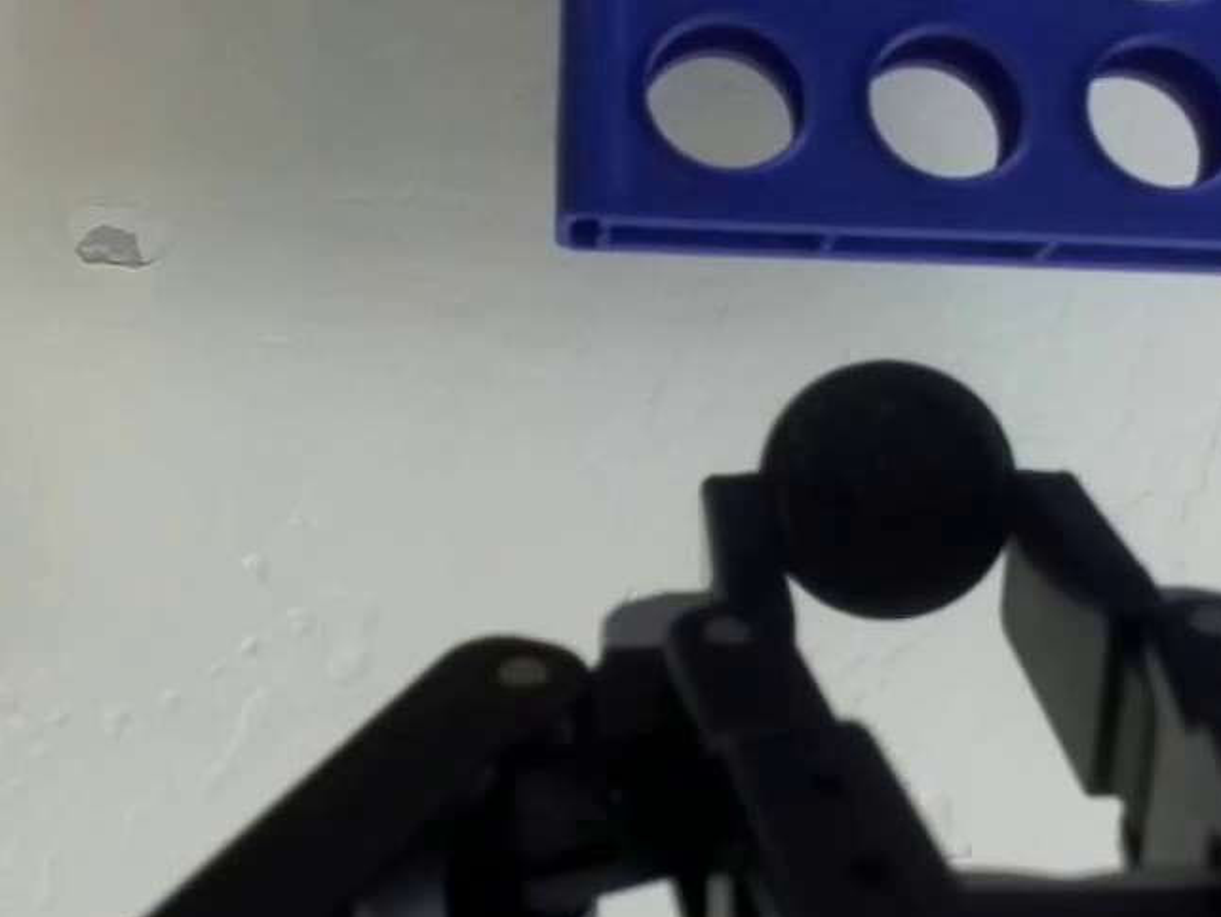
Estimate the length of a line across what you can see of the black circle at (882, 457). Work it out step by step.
Physical size: about 3.1 cm
Edges: (859, 365), (923, 614)
Apparent size = sqrt((923 - 859)^2 + (614 - 365)^2) = 257 px
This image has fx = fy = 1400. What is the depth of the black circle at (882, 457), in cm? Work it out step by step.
Distance = focal length * physical size / apparent size = 1400 * 3.1 / 257 = 16.9 cm
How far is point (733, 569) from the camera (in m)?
0.142
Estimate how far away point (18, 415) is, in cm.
26.9
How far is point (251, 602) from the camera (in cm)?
27.7
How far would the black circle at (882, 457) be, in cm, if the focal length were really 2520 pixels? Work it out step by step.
Distance = focal length * physical size / apparent size = 2520 * 3.1 / 257 = 30.4 cm
